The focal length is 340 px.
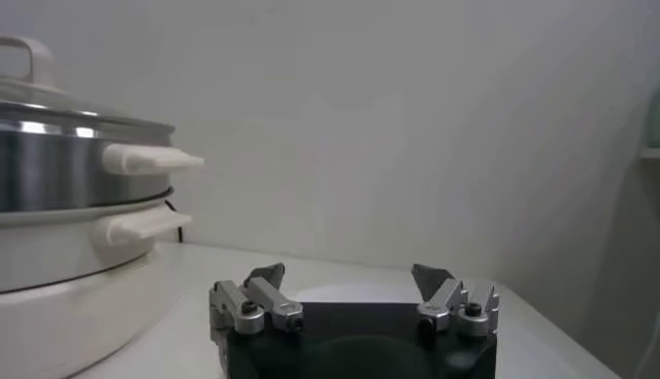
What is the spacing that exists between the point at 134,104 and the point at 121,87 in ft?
0.133

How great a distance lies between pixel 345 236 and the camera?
26.21 inches

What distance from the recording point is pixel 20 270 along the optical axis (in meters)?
0.237

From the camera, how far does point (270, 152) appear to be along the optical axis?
2.127ft

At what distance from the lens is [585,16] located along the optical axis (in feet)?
1.965

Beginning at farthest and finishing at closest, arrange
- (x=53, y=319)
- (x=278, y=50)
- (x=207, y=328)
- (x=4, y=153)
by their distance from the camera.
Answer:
(x=278, y=50) → (x=207, y=328) → (x=53, y=319) → (x=4, y=153)

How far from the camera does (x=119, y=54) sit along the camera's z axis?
2.088 ft

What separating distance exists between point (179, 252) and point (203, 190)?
0.413 feet

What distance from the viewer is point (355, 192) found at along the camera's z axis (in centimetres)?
65.3

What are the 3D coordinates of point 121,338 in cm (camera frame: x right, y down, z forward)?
(-19.2, 13.0, 30.5)

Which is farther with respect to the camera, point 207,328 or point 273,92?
point 273,92

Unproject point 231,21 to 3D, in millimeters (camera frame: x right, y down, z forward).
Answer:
(-185, -312, 616)

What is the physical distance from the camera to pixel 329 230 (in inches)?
26.17

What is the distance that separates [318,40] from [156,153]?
43.0 centimetres

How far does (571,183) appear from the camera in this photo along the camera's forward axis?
641 millimetres

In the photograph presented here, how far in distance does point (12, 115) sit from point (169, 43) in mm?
478

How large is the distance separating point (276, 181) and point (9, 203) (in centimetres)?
44.5

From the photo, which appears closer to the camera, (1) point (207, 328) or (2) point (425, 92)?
(1) point (207, 328)

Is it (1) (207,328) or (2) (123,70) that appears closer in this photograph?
(1) (207,328)

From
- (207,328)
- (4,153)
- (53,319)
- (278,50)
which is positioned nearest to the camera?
(4,153)

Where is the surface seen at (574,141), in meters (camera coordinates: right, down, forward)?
(0.448, -0.096, 0.630)

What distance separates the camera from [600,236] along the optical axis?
0.653 m

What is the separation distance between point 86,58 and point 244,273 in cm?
51.2
